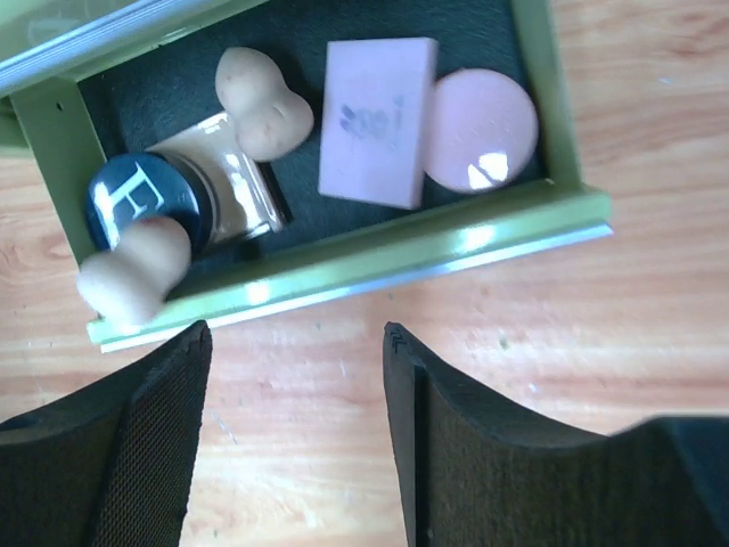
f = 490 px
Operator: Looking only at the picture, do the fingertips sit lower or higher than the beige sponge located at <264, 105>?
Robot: lower
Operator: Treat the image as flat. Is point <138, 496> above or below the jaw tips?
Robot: below
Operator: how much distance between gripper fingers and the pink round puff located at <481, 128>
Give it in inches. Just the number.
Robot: 5.3
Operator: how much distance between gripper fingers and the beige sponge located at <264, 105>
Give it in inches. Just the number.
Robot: 4.8
